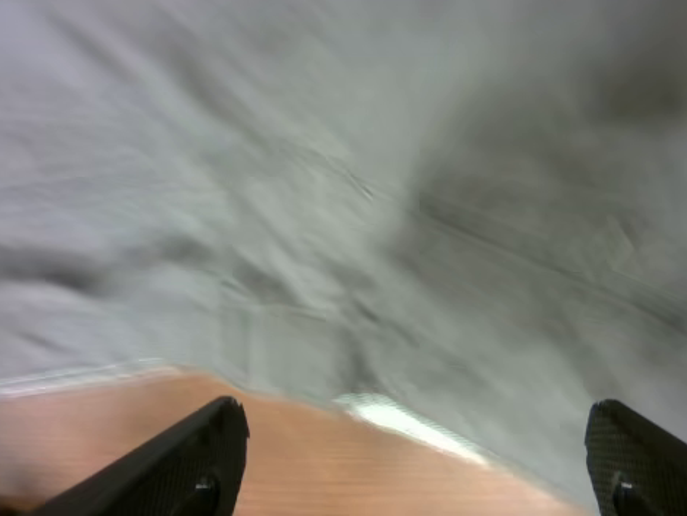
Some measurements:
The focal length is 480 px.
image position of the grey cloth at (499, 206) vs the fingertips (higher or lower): higher
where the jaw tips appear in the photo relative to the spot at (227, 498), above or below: above
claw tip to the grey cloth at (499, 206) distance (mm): 93
